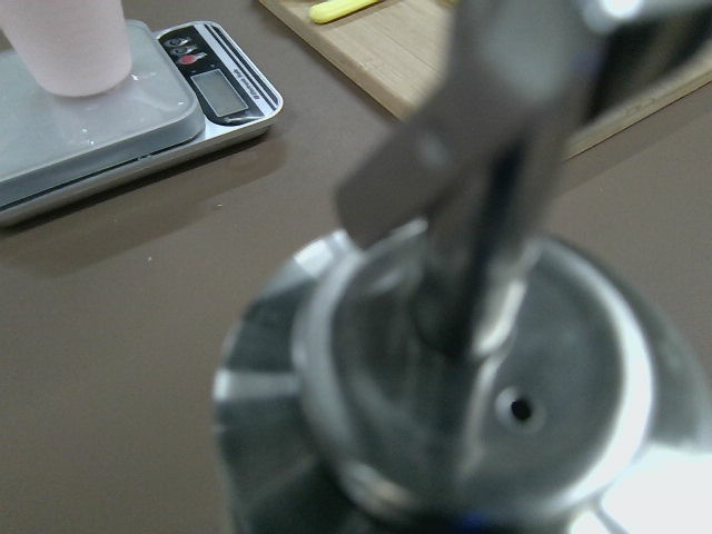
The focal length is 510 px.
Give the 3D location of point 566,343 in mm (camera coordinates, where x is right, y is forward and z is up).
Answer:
(42, 104, -16)

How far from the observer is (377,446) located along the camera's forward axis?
92 millimetres

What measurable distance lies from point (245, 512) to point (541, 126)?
8.2cm

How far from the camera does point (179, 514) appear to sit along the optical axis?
0.668 ft

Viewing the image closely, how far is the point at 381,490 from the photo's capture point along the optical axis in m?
0.09

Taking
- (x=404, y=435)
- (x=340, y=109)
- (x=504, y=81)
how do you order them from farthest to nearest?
1. (x=340, y=109)
2. (x=404, y=435)
3. (x=504, y=81)

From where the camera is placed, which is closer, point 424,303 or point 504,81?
point 504,81

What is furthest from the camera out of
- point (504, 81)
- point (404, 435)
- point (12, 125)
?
point (12, 125)

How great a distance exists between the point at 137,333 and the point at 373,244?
0.20 metres

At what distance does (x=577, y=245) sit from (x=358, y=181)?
0.23 meters

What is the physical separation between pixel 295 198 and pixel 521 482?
0.25 meters

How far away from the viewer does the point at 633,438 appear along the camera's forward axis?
9.2 cm

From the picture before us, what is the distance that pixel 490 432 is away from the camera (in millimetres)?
93

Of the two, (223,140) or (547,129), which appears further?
(223,140)

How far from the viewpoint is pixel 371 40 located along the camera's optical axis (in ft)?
1.29

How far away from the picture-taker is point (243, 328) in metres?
0.12

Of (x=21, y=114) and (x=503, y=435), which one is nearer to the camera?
(x=503, y=435)

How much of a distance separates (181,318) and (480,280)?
0.21 meters

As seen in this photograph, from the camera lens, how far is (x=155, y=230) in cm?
29.8

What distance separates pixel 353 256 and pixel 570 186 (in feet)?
0.79

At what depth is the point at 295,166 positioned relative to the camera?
330 mm

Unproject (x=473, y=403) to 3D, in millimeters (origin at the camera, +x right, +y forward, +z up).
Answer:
(22, 96, -26)

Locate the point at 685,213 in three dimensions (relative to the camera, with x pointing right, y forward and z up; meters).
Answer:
(0.191, 0.299, 0.031)
